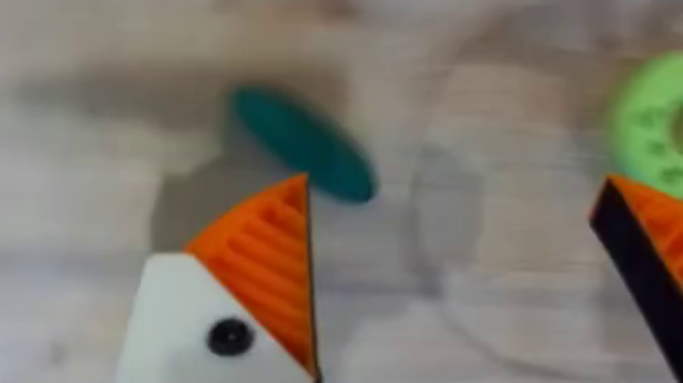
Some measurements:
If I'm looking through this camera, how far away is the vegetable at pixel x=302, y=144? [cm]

around 32 centimeters

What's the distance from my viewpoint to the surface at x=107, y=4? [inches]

around 12 inches

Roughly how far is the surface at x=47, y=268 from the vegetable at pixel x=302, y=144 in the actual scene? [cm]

around 15 centimeters

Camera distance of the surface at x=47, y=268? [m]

around 0.30 meters

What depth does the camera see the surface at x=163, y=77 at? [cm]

around 32 centimeters

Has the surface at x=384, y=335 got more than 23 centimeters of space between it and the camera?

yep

